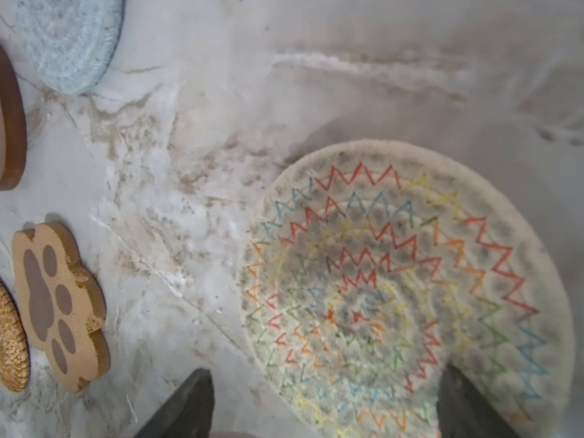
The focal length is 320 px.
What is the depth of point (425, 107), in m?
0.093
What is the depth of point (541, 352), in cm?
8.0
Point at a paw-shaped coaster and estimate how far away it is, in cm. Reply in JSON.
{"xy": [62, 306], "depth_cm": 21.9}
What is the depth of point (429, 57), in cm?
9.1
